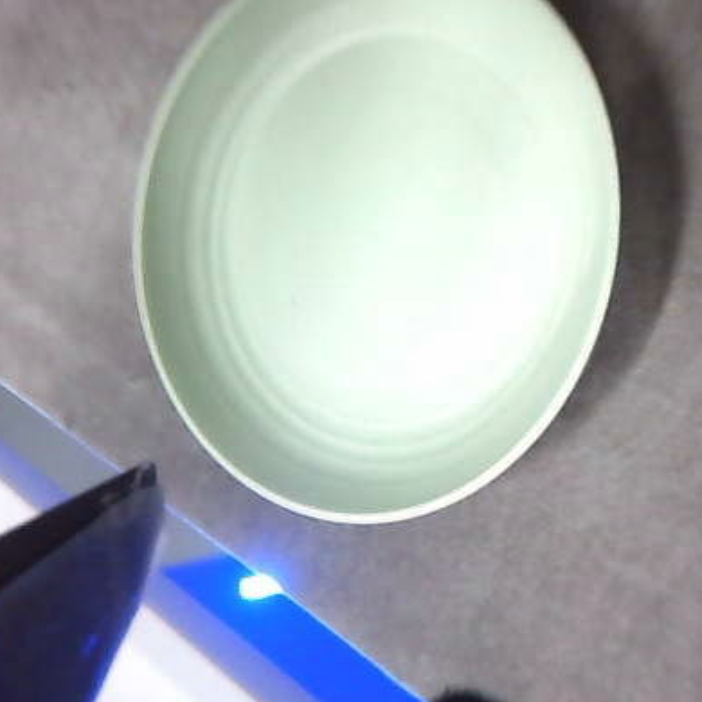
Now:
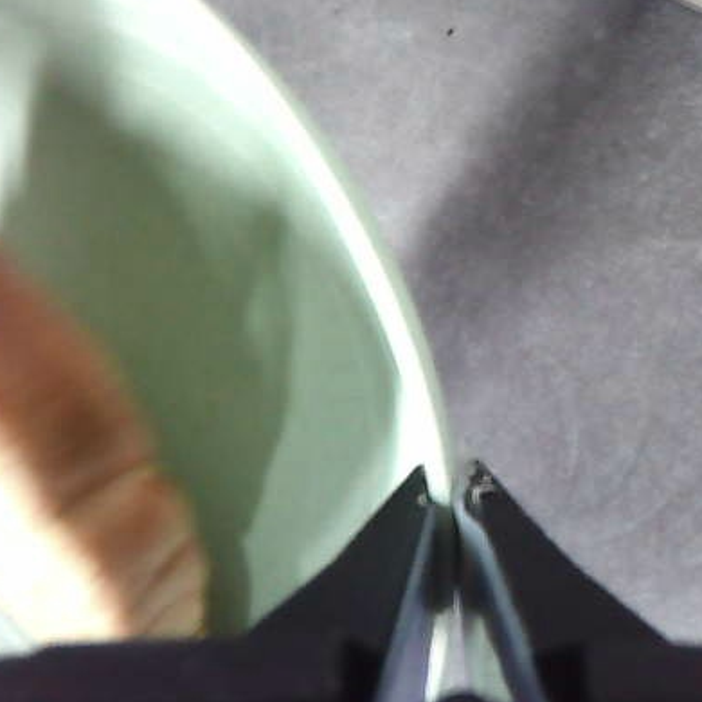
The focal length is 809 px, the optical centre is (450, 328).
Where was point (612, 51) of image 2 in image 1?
out of view
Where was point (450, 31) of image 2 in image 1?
out of view
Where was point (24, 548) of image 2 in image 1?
out of view
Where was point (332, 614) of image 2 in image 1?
on the gripper
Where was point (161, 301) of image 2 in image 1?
out of view
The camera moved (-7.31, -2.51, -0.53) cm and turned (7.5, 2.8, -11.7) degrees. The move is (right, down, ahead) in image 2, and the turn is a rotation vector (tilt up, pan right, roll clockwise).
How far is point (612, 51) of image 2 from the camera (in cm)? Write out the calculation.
Match in image 1: out of view, so can't triangulate
Depth by eye ≈ 31.8 cm
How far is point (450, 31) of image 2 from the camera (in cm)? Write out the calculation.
Match in image 1: out of view, so can't triangulate
Depth by eye ≈ 35.8 cm
